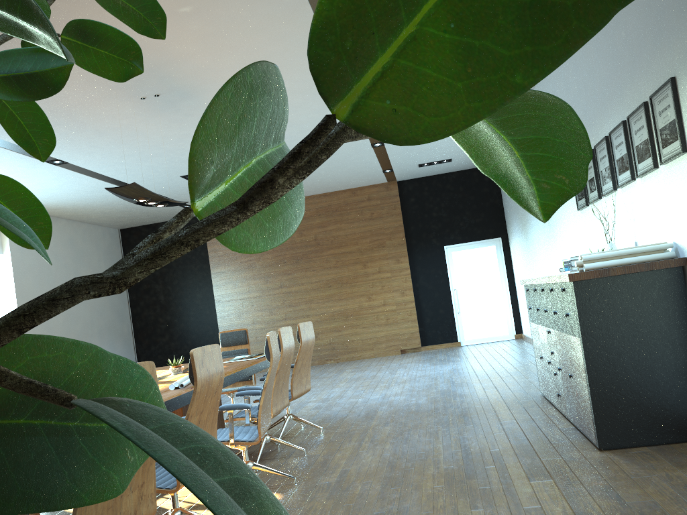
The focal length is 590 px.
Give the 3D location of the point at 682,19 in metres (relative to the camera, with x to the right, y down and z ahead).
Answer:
(2.01, -1.57, 3.53)

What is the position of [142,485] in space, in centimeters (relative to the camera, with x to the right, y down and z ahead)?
(-91, 91, 269)

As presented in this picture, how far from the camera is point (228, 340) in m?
7.63

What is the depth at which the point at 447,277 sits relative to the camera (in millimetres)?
12705

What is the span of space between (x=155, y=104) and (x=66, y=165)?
254 cm

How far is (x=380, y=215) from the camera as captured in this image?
12834 millimetres

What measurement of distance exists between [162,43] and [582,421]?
15.3 ft

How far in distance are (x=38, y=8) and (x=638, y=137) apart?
4.73 metres

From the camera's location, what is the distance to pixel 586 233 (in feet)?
20.8

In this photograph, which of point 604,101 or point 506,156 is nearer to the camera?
point 506,156

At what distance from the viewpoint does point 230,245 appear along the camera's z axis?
385 millimetres

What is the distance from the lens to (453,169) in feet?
41.1

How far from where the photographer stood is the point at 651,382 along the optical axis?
4.01 metres

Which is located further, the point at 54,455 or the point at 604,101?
the point at 604,101

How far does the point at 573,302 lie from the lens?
164 inches

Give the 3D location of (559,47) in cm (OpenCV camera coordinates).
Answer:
(10, -11, 28)

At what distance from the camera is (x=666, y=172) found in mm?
4076

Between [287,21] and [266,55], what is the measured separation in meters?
0.68

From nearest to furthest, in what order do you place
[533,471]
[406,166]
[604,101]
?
[533,471], [604,101], [406,166]

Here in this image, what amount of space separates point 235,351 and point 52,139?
6.51 metres

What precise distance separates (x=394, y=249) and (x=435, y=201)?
1355 mm

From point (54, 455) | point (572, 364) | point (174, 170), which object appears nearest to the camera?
point (54, 455)

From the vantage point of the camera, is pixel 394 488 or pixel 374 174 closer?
pixel 394 488
